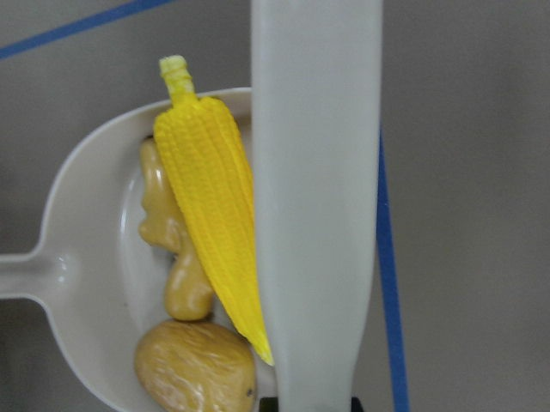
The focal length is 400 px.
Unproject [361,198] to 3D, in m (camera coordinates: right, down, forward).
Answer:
(0.025, -0.002, 0.114)

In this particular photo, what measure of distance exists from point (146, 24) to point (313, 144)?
0.234 metres

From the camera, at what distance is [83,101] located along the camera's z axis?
30.6cm

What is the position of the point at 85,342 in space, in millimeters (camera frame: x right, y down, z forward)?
(-129, 93, 269)

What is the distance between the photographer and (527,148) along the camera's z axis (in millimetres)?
225

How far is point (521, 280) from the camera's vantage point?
232mm

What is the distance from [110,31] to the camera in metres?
0.294

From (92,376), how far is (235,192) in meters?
0.158

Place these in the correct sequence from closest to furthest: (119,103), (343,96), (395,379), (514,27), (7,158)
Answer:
(343,96) < (514,27) < (395,379) < (119,103) < (7,158)

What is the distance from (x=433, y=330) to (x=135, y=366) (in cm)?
18.8

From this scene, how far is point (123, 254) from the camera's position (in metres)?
0.292

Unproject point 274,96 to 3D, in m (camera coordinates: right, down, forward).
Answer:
(0.000, -0.030, 0.108)

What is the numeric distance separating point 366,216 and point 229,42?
198mm

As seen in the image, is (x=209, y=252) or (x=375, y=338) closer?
(x=209, y=252)

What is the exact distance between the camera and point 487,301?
0.782ft

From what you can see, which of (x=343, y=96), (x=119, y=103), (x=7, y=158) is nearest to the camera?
(x=343, y=96)

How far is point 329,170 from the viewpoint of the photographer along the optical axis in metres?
0.110

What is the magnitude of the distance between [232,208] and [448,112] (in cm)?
13.9

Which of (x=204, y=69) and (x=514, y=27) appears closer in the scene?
(x=514, y=27)

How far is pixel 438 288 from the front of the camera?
24.5cm

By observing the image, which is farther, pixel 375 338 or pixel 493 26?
pixel 375 338

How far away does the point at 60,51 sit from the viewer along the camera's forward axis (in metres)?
0.309

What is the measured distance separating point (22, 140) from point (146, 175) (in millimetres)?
151
